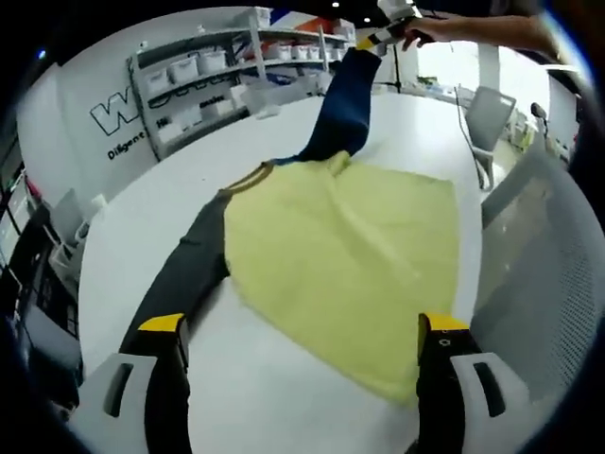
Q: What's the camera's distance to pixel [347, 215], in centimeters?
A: ~27.9 centimeters.
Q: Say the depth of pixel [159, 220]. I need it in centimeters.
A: ~36.1 centimeters.
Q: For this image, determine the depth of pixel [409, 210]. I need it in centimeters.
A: ~27.4 centimeters.
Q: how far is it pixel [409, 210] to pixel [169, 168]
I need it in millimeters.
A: ~810 millimeters.
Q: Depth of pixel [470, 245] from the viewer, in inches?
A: ~8.2 inches.
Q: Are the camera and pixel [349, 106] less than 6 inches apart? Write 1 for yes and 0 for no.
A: 0
